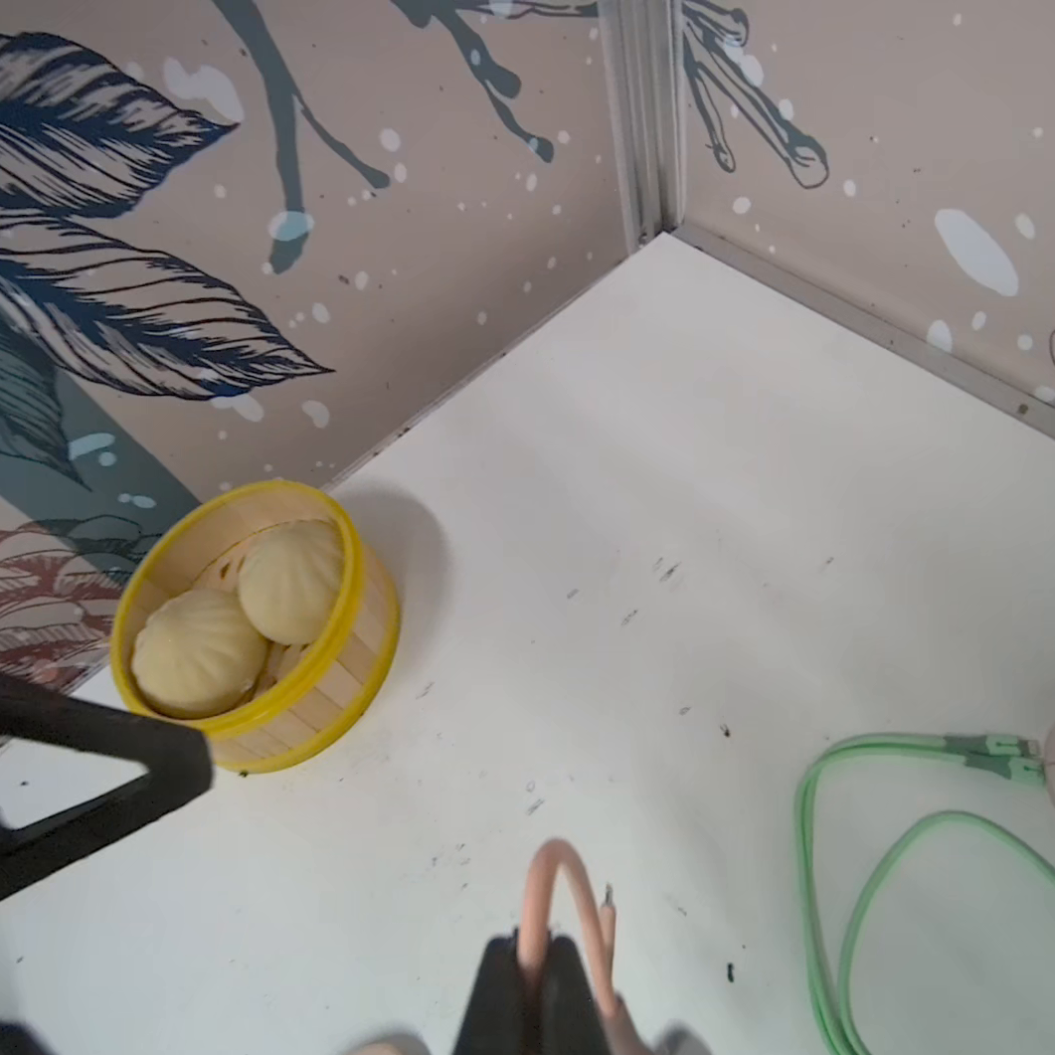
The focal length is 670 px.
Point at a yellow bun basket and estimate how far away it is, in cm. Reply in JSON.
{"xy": [319, 681], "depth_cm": 37.6}
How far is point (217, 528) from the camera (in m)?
0.443
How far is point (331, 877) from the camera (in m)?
0.372
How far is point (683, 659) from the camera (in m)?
0.382
